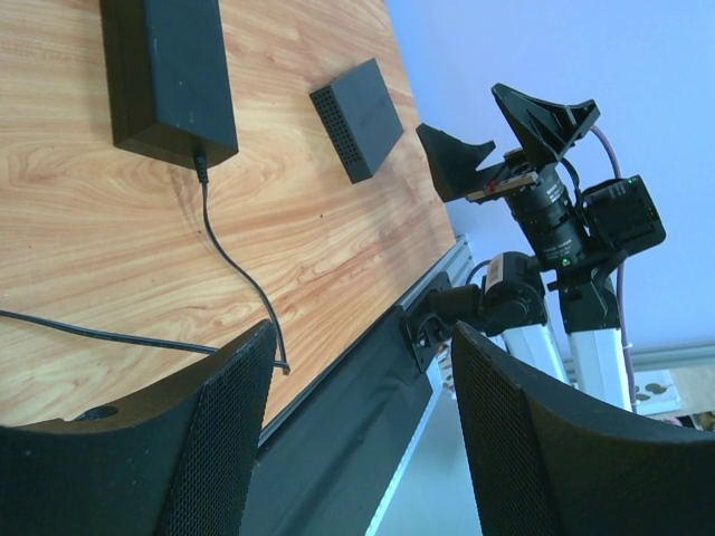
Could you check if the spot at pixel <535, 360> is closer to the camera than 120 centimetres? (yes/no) Yes.
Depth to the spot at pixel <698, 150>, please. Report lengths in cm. 66.2 centimetres.
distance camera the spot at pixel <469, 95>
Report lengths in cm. 75.3 centimetres.
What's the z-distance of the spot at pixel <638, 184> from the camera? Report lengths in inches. 16.1 inches.
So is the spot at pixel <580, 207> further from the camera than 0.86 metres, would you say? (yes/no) No.
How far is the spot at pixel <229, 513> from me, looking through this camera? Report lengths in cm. 10.1 centimetres.
